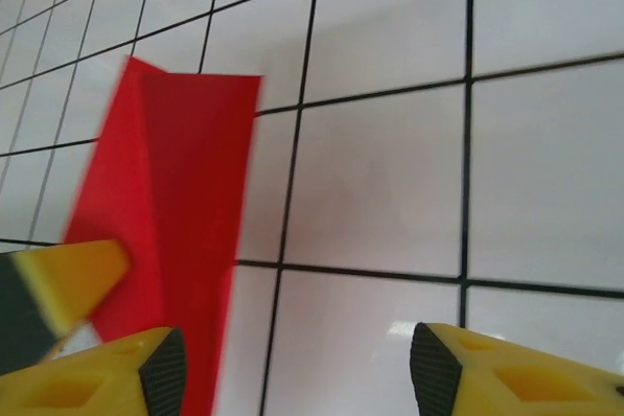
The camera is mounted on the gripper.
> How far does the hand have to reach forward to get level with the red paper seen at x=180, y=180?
Approx. 0.073m
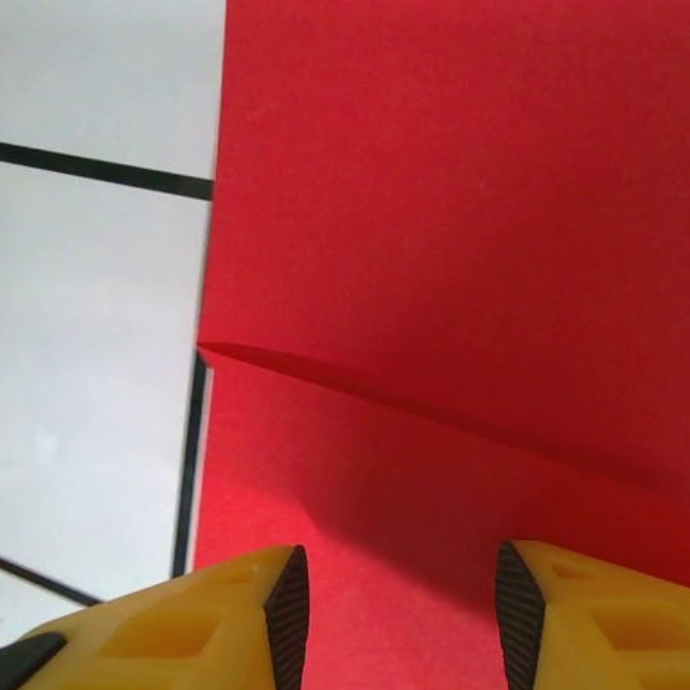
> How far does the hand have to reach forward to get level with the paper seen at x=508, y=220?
Approx. 0.027m
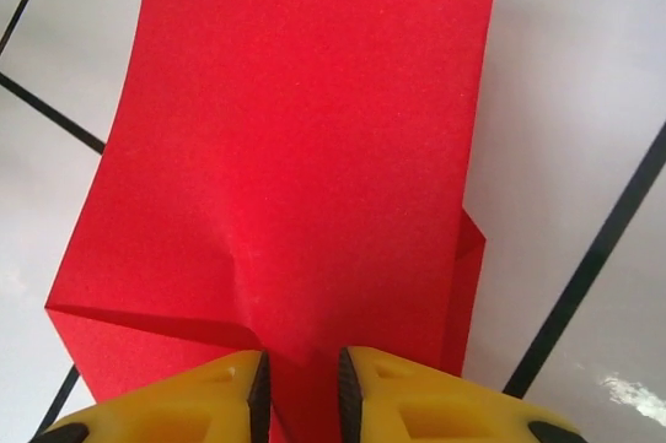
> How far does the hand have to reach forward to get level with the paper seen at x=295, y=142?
Approx. 0.030m
